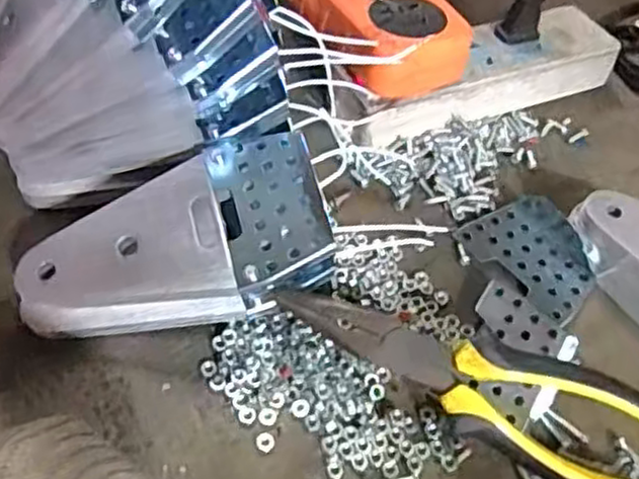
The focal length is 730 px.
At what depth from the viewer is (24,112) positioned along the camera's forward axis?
316 millimetres

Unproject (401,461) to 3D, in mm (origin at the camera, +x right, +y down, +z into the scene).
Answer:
(35, 94, 314)

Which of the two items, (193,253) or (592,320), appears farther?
(592,320)

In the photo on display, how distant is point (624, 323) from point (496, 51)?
17.4 centimetres

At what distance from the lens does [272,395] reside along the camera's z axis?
12.62 inches

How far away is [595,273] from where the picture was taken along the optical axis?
1.248 ft

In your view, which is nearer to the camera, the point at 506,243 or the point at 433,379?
the point at 433,379

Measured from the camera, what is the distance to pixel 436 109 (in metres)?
0.41

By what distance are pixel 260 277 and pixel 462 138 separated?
0.17 m

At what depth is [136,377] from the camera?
1.049ft

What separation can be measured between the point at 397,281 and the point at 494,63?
15.3 cm

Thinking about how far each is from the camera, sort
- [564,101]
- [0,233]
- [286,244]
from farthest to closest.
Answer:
[564,101]
[0,233]
[286,244]

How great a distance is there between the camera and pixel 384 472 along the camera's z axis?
1.017ft

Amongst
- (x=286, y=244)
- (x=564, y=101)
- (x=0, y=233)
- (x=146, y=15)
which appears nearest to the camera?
(x=146, y=15)

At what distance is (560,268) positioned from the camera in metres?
0.38

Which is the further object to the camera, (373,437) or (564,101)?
(564,101)

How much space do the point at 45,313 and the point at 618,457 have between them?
259 mm

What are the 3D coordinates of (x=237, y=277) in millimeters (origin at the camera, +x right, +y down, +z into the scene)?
(-34, 16, 306)

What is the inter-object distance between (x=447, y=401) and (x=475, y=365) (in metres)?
0.02

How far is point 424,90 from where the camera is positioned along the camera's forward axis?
0.40 m

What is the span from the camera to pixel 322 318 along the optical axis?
12.62 inches

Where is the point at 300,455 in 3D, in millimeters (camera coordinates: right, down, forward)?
(-8, 90, 310)

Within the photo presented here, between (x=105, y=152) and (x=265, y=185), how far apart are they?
0.271 feet
